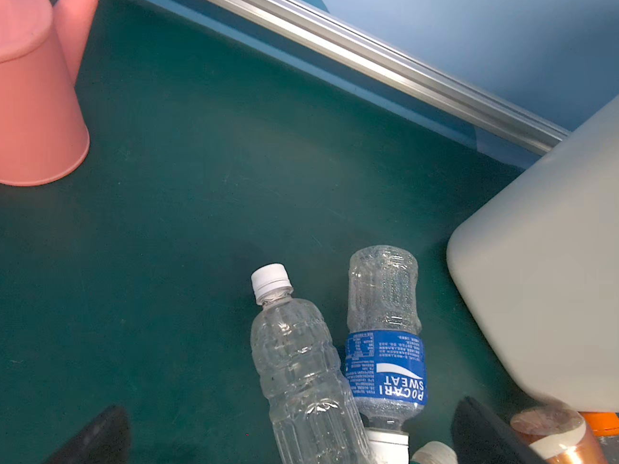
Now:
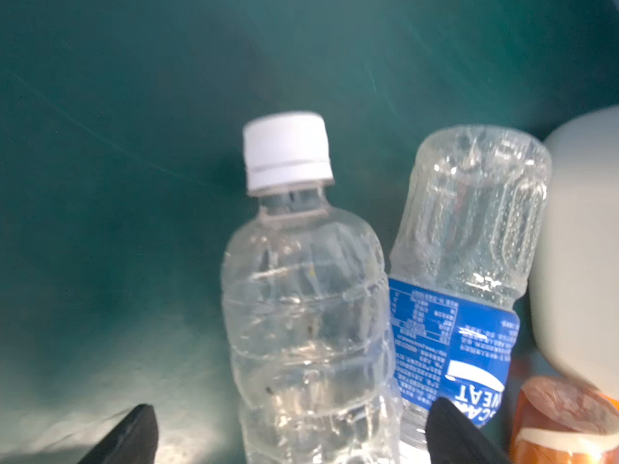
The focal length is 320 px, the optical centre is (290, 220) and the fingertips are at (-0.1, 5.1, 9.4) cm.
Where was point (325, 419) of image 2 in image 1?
[300, 386]
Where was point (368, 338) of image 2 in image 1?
[313, 345]
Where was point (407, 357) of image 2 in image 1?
[357, 371]
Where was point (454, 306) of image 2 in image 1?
[371, 335]
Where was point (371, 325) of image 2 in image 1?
[317, 342]
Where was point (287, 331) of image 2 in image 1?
[276, 350]
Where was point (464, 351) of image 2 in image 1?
[382, 356]
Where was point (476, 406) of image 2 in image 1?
[398, 386]
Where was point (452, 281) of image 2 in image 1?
[371, 324]
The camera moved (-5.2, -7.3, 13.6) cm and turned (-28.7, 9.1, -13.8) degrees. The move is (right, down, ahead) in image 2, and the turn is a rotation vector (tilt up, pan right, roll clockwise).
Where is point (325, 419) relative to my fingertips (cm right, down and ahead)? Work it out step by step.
In image 1: (300, 386)
Lens distortion: small
With the camera's turn undone = (300, 386) rotated by (28.7, -9.1, 13.8) degrees = (232, 207)
Parallax in y = 207 - 419 = -212 px
Pixels from centre = 207 - 220 = -13 px
Depth = (focal length * move down - pixels from centre * move ahead) / parallax = (320 * (-7.3) - (-13) * 13.6) / (-212) = (-2336 - (-176.8)) / (-212) = -2159.2 / (-212) = 10.2 cm
Right of the camera ≈ 1.1 cm
Down from the camera ≈ 5.9 cm
Offset = (right, down, depth) - fingertips = (1.1, 5.9, 10.2) - (-0.1, 5.1, 9.4) = (1.2, 0.8, 0.8) cm
Would closing now pinch that exact spot? maybe
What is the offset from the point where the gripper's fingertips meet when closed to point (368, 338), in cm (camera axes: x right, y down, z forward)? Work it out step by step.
In image 1: (313, 345)
Lens distortion: small
With the camera's turn undone = (313, 345) rotated by (28.7, -9.1, 13.8) degrees = (252, 176)
Parallax in y = 176 - 338 = -162 px
Pixels from centre = 176 - 220 = -44 px
Depth = (focal length * move down - pixels from centre * move ahead) / parallax = (320 * (-7.3) - (-44) * 13.6) / (-162) = (-2336 - (-598.4)) / (-162) = -1737.6 / (-162) = 10.7 cm
Right of the camera ≈ 2.6 cm
Down from the camera ≈ 3.7 cm
Offset = (right, down, depth) - fingertips = (2.6, 3.7, 10.7) - (-0.1, 5.1, 9.4) = (2.7, -1.4, 1.3) cm
Would closing now pinch that exact spot? no
